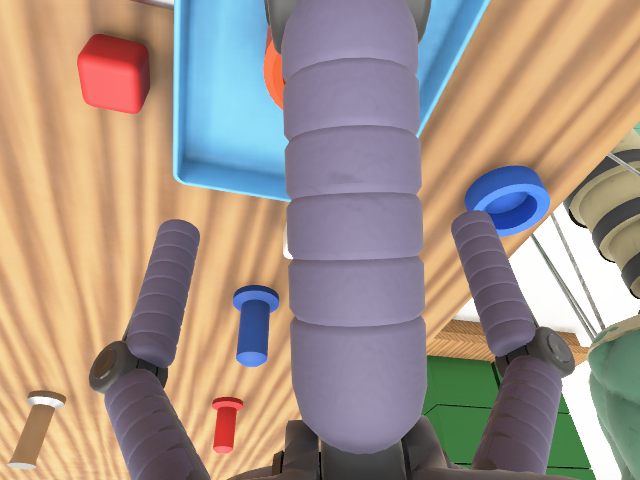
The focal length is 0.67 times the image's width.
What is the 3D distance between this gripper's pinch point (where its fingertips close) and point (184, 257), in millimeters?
54

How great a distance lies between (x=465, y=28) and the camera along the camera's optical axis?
198 mm

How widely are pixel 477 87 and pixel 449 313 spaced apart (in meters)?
0.250

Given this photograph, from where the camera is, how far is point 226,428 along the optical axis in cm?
56.5

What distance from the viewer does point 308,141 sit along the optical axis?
40mm

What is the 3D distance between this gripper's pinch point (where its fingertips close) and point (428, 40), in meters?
0.131

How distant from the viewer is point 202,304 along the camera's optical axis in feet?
1.337

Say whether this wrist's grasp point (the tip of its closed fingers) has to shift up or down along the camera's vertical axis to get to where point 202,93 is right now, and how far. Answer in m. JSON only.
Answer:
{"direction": "up", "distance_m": 0.057}

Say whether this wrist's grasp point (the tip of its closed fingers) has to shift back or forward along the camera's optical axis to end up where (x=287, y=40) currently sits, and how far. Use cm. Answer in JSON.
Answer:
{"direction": "back", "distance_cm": 8.7}

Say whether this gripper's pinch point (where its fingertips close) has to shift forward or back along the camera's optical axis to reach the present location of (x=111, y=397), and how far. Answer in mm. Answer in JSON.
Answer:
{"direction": "back", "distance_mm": 21}

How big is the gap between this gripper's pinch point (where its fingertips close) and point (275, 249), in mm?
225

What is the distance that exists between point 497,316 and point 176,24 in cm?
17.4

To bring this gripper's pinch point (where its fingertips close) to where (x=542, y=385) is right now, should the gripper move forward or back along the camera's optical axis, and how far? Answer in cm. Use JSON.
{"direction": "back", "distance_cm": 2.3}

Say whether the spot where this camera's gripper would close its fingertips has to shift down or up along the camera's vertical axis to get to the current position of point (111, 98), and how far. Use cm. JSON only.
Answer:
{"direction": "up", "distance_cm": 4.5}

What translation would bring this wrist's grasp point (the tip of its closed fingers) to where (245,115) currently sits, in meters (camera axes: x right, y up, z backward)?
(-0.045, 0.048, -0.122)

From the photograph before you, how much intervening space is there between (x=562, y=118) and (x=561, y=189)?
0.064 metres

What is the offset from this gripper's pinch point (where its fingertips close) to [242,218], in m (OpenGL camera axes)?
(-0.059, -0.008, -0.191)

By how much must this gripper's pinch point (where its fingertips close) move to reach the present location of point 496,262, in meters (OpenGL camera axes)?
(0.052, -0.031, -0.003)

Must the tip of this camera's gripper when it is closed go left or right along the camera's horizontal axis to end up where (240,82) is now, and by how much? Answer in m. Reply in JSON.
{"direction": "left", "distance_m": 0.045}

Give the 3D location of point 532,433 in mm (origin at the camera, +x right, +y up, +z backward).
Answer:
(46, -42, -94)
